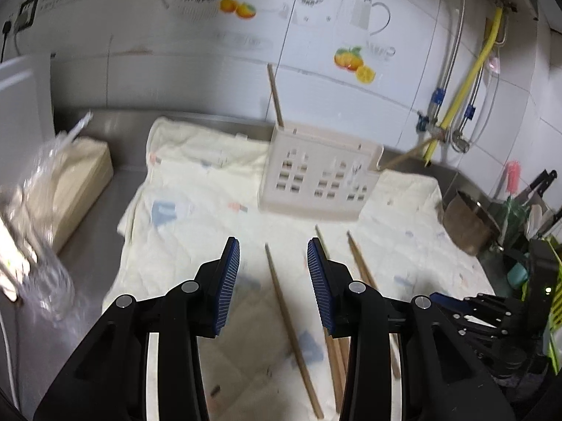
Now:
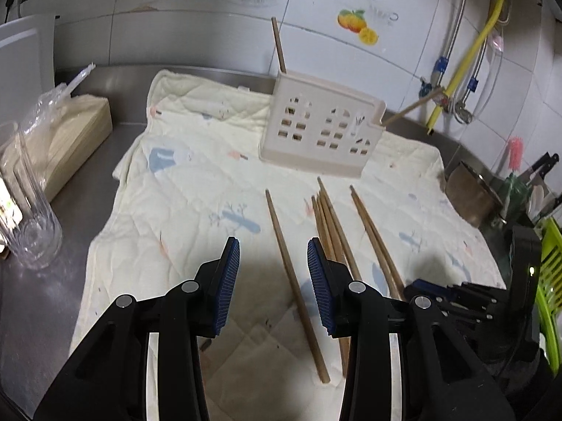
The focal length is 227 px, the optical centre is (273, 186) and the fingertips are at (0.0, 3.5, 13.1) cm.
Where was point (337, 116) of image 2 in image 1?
[333, 167]
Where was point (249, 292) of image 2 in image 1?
[252, 344]
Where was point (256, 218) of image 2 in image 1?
[256, 274]
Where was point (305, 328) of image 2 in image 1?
[302, 374]
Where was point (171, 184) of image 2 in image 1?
[174, 241]
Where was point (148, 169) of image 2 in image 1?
[151, 224]
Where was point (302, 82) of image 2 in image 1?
[299, 138]
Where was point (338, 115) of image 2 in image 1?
[334, 166]
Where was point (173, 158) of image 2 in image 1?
[174, 212]
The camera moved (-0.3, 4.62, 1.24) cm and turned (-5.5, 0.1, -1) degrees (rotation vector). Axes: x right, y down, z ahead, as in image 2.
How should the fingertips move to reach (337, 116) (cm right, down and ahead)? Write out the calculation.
Same point in image 1: (333, 167)
Lens distortion: too large to triangulate
Depth ≈ 31.6 cm
Right of the camera ≈ 9.4 cm
Down from the camera ≈ -10.5 cm
From the fingertips = (right, down, depth) - fingertips = (9.4, -10.5, 31.6) - (0.0, 3.5, 13.1) = (9.4, -14.0, 18.5) cm
Is that point where the fingertips would close? no
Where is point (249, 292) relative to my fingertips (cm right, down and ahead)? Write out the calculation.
Same point in image 1: (252, 344)
Lens distortion: too large to triangulate
Depth ≈ 19.3 cm
Right of the camera ≈ -2.2 cm
Down from the camera ≈ 9.8 cm
From the fingertips = (right, down, depth) - fingertips = (-2.2, 9.8, 19.3) - (0.0, 3.5, 13.1) = (-2.2, 6.3, 6.2) cm
Is that point where the fingertips would close? no
